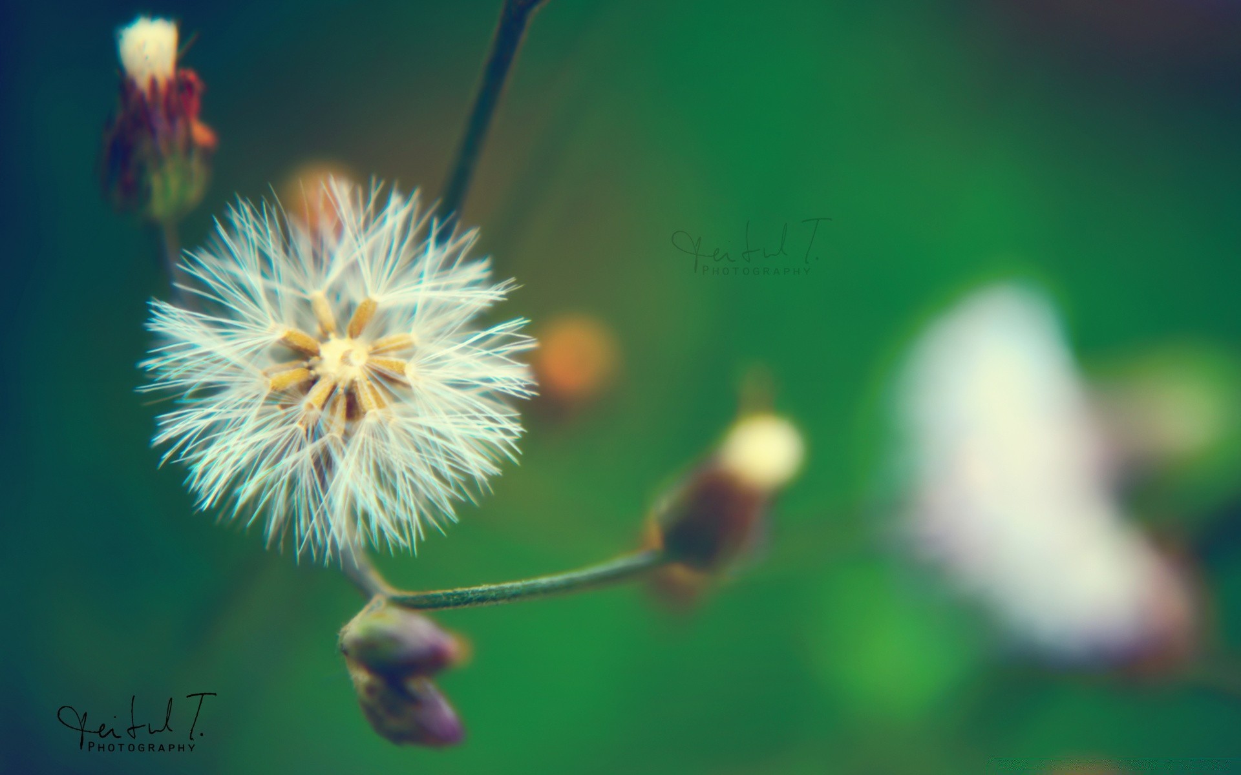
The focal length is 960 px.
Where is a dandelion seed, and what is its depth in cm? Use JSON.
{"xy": [337, 371], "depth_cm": 3.4}
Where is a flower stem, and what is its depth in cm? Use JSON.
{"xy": [532, 587], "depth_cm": 3.1}
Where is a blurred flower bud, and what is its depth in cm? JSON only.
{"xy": [155, 128], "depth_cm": 3.4}
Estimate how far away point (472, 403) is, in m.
0.036
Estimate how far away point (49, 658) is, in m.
0.050
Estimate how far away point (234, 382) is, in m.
0.035
